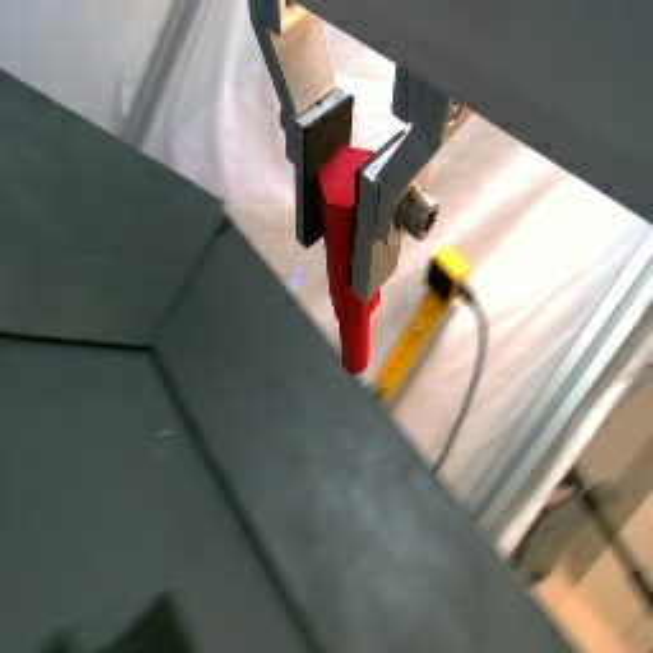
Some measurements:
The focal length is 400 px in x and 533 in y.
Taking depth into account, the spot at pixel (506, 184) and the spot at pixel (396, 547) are 16.1 in apart.
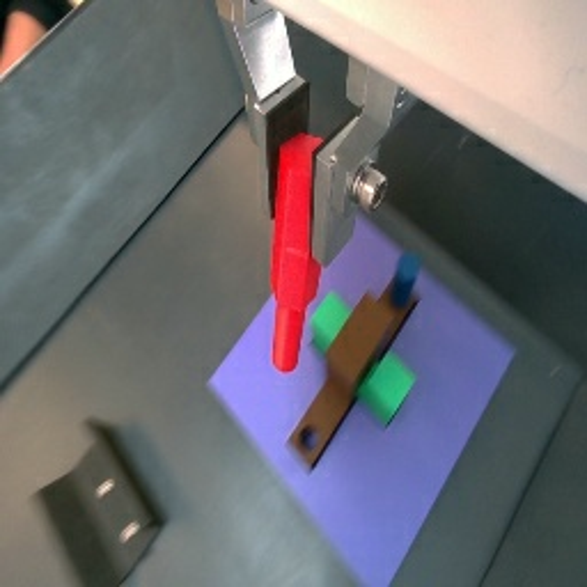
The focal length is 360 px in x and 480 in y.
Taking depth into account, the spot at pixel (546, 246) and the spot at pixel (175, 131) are 19.5 in apart.
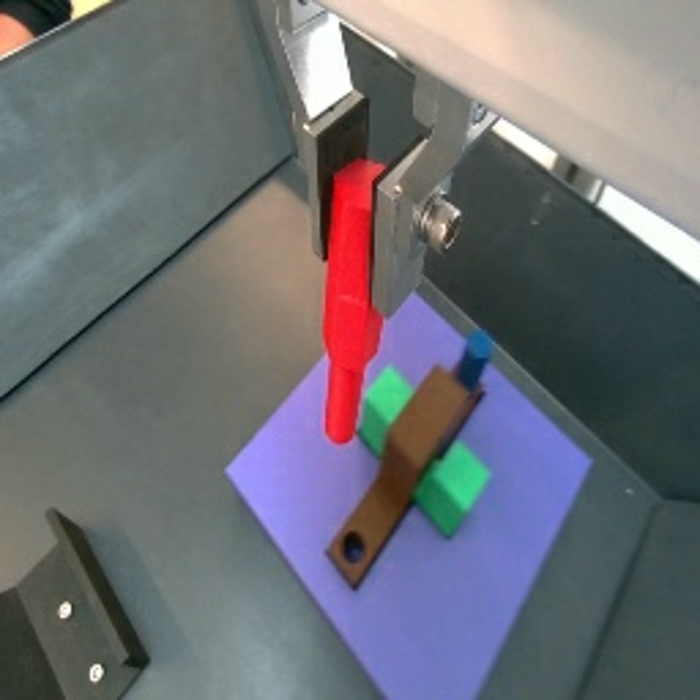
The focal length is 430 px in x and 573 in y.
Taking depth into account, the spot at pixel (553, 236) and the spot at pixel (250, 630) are 15.2 in apart.
